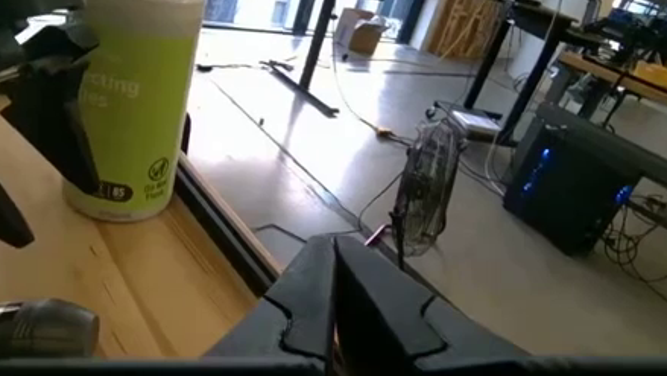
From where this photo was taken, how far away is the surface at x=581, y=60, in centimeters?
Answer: 227.7 cm
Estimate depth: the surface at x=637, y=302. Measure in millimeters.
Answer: 2401 mm
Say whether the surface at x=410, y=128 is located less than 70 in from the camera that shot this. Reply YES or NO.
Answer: NO
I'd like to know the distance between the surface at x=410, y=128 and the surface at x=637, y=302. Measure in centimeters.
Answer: 164.0 cm
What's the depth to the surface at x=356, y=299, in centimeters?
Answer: 8.4 cm
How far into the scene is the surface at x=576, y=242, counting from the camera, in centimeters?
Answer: 255.7 cm
